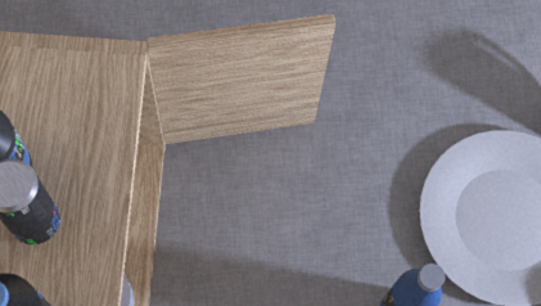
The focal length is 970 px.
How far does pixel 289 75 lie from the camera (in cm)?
125.9

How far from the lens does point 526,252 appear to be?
1388 millimetres

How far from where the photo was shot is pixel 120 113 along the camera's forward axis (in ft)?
3.580

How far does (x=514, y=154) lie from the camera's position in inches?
56.27

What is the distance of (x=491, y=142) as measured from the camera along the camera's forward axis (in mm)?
1428

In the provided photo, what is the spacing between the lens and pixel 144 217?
1372 mm

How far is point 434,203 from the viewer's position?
4.580ft

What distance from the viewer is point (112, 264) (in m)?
1.035

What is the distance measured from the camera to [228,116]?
1.360 m
